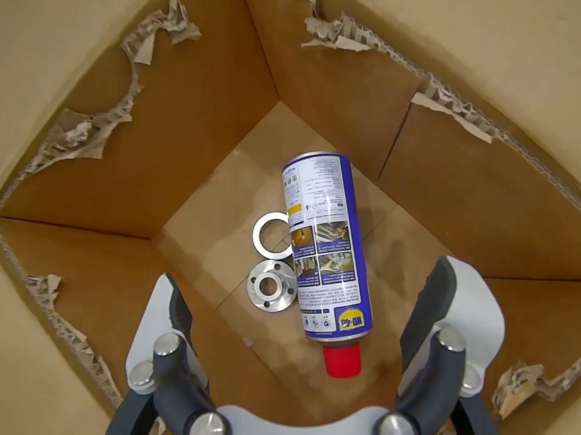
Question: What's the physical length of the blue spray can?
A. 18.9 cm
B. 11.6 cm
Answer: A.

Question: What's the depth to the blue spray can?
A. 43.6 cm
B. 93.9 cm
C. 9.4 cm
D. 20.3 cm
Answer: D.

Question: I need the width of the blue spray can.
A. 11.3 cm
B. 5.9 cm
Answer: B.

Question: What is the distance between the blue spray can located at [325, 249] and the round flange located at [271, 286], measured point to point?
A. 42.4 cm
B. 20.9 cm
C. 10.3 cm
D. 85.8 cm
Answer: C.

